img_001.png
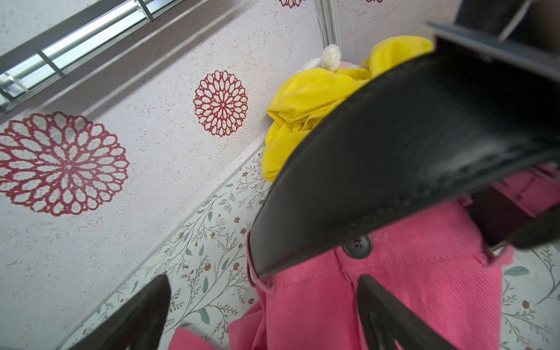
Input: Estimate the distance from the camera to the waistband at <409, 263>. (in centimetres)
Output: About 13.3 centimetres
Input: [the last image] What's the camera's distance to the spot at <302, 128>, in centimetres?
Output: About 48.8 centimetres
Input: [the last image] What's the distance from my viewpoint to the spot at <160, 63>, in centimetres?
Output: About 43.2 centimetres
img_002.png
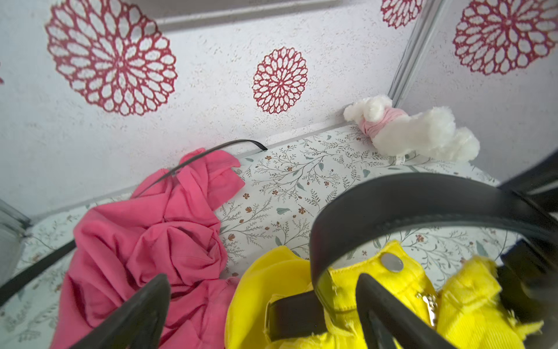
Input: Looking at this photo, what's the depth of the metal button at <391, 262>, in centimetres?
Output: About 18.2 centimetres
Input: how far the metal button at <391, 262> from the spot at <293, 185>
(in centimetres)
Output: About 33.0 centimetres
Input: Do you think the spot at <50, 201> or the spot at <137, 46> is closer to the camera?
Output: The spot at <137, 46>
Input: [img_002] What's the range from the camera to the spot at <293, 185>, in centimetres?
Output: About 50.5 centimetres
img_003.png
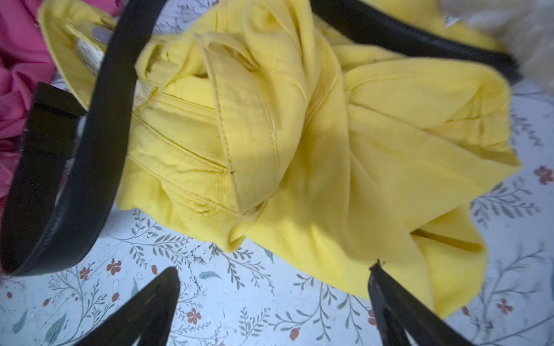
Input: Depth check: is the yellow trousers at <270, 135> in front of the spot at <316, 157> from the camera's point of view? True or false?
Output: True
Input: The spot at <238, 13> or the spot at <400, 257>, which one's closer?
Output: The spot at <400, 257>
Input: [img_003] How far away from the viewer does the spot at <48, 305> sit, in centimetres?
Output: About 21.5 centimetres
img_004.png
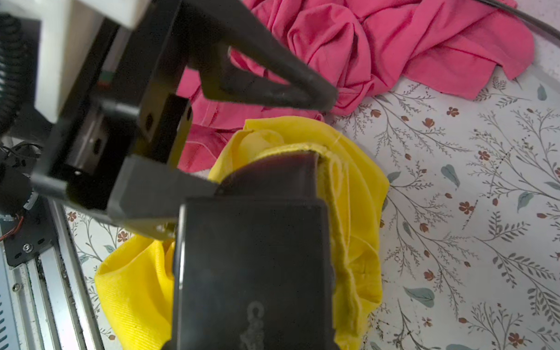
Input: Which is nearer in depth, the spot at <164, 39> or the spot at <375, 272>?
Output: The spot at <164, 39>
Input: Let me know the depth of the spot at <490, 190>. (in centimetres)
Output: About 43.3 centimetres
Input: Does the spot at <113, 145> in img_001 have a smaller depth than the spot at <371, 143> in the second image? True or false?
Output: True
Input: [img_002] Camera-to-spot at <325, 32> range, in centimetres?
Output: About 47.9 centimetres
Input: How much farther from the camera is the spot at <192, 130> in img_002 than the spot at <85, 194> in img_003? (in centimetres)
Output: 36.1 centimetres
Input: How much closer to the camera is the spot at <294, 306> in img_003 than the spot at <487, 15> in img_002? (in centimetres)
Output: 26.0 centimetres
